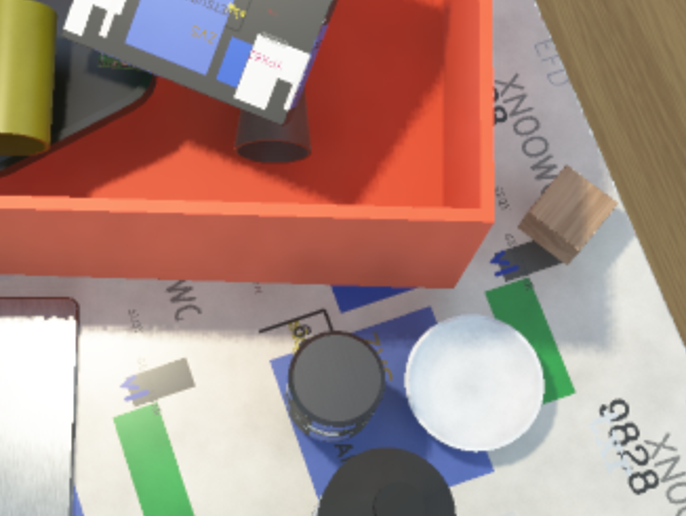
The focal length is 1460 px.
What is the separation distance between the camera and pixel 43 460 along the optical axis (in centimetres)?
118.2

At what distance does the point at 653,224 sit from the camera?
6.287ft

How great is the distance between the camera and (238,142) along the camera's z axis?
1.21 metres

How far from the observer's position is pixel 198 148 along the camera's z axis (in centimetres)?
126.1

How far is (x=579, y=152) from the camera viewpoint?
4.204 feet

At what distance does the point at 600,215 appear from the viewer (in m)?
1.22

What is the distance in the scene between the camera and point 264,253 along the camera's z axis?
1137mm
